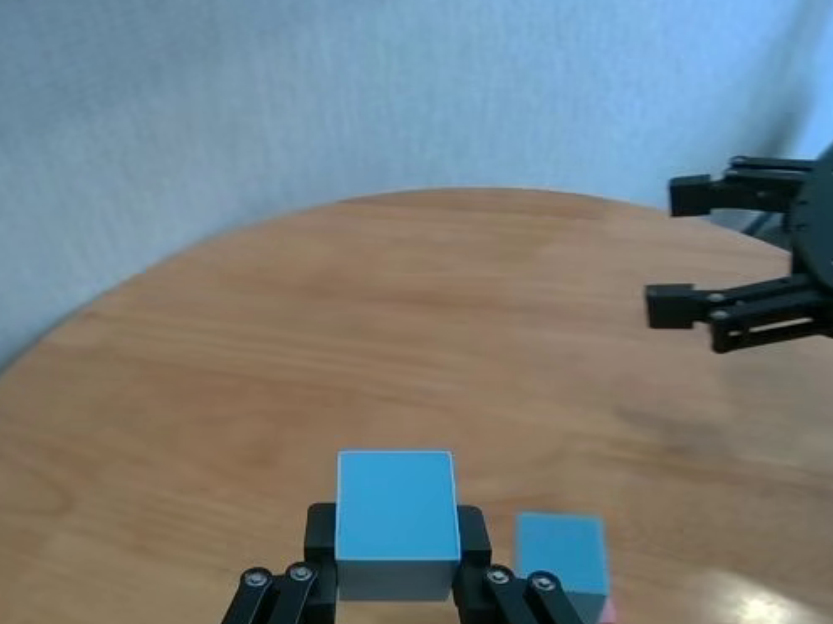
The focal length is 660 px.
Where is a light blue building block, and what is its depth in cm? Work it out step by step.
Pixel: (397, 517)
Opposite edges: (398, 452), (398, 599)
Apparent span = 599 − 452 = 147 px
True span ≈ 3.7 cm
Depth = focal length × true span ÷ apparent span = 660 × 3.7 ÷ 147 = 16.6 cm
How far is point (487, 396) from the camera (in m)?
0.363
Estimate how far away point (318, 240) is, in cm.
49.0
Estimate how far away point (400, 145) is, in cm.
61.8
